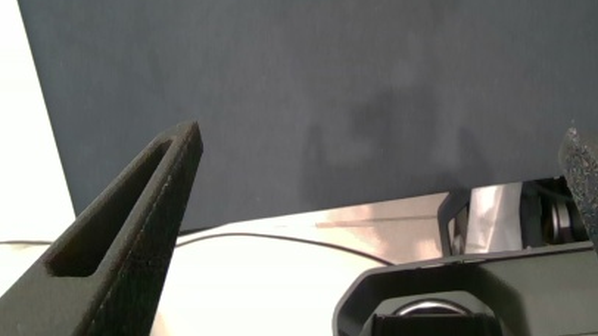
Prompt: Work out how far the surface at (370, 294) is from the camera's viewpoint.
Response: It's about 15.1 in away.

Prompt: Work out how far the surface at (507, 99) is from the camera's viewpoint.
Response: It's about 12.2 in away.

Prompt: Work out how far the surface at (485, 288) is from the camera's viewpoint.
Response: It's about 14.1 in away.

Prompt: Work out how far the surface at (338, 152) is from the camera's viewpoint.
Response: It's about 13.3 in away.

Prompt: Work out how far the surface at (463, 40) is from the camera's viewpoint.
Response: It's about 12.1 in away.

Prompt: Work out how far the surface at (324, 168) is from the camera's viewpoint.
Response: It's about 13.4 in away.

